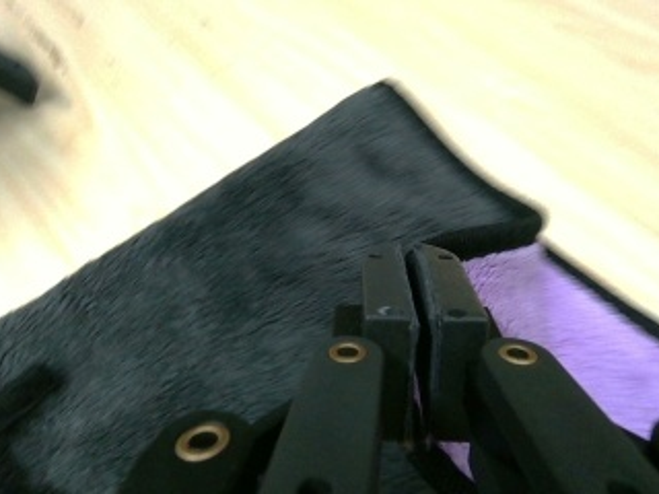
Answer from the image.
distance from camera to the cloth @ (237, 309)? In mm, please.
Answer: 162 mm.
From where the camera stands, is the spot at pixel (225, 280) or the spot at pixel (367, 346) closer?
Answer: The spot at pixel (367, 346).
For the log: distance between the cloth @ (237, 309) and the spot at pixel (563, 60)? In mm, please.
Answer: 210 mm.
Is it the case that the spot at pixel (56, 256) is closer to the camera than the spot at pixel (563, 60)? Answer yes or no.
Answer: Yes.
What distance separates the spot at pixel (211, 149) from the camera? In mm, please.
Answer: 218 mm.
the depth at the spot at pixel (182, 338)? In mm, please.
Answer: 158 mm.
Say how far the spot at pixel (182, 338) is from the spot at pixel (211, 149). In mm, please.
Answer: 99 mm.
